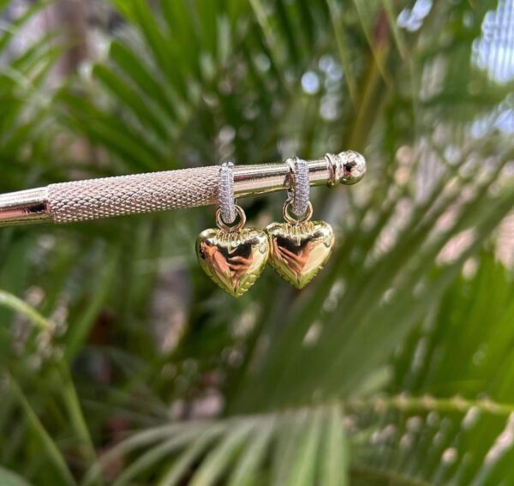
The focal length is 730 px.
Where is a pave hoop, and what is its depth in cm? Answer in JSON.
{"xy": [227, 193], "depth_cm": 14.2}
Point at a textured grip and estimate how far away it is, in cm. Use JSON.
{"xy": [133, 194], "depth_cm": 13.8}
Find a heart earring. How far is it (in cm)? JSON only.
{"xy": [232, 244], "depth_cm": 15.0}
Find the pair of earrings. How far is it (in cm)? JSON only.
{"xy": [268, 244], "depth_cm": 15.3}
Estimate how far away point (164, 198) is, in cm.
14.0
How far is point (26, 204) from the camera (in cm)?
13.3
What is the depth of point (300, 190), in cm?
14.6
